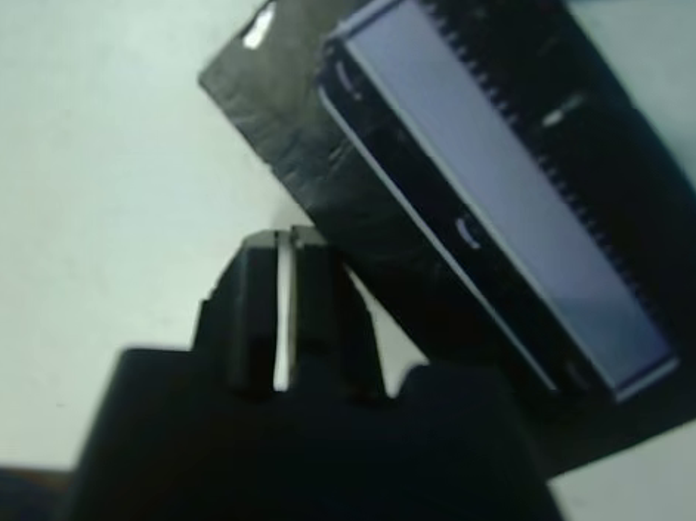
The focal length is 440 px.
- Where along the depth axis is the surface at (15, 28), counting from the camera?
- Approximately 10.9 centimetres.
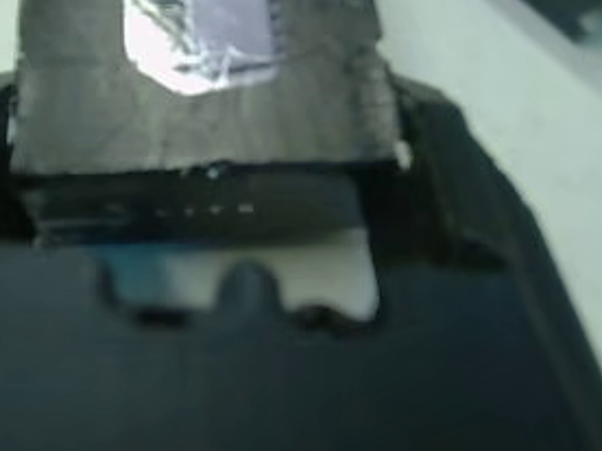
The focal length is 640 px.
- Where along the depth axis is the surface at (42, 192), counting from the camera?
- Approximately 8.6 centimetres.
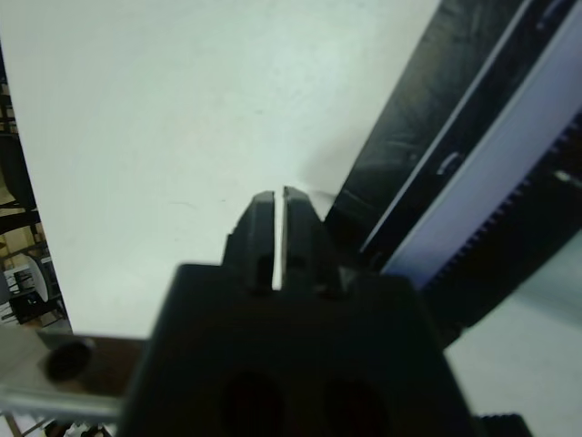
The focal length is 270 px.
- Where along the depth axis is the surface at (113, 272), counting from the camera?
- Approximately 27.4 centimetres.
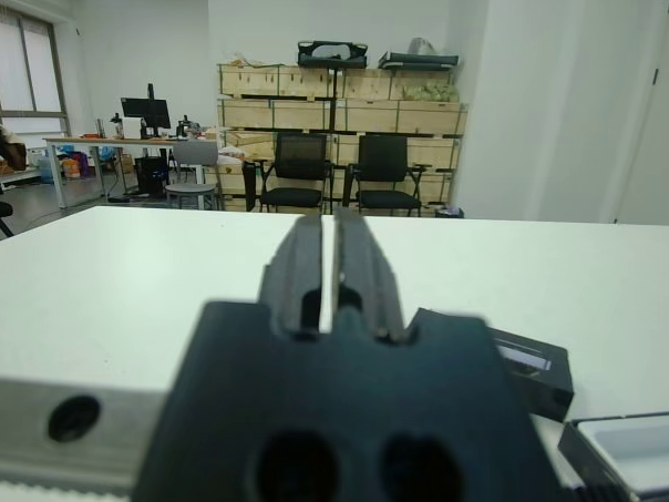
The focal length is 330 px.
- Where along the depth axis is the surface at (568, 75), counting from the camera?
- Approximately 211.4 centimetres.
